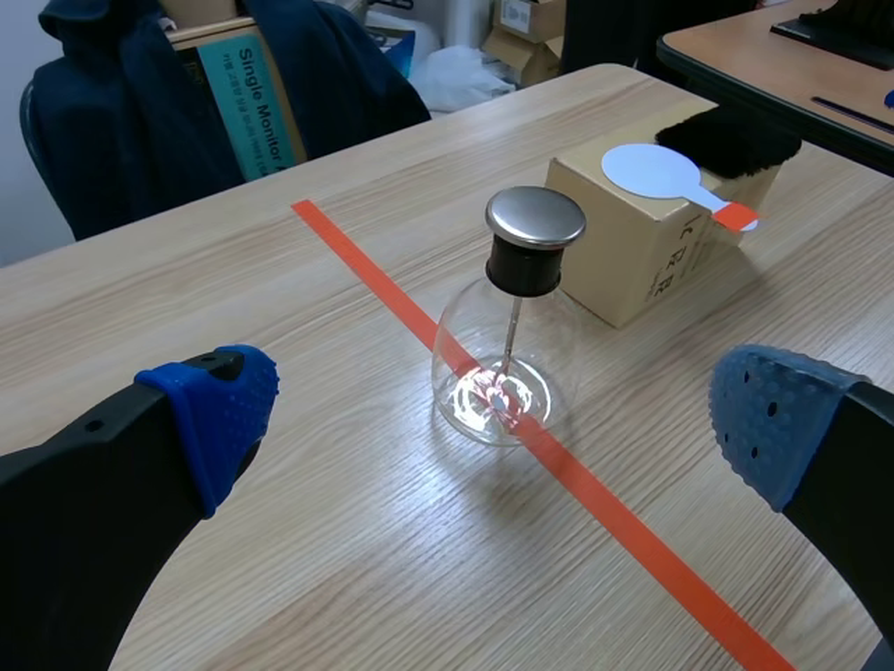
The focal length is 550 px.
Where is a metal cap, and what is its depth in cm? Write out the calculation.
Location: (535, 217)
Edges: (486, 209), (584, 226)
Apparent size = √((584 - 486)² + (226 - 209)²) = 99 px
True size ≈ 4.7 cm
Distance = focal length · true size / apparent size = 550 · 4.7 / 99 = 26.1 cm
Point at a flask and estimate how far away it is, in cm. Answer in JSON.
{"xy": [504, 357], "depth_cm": 31.3}
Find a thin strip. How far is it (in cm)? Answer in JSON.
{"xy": [749, 649], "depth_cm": 28.1}
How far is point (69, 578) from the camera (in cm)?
6.6
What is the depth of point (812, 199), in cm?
55.2
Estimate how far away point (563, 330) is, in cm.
31.7
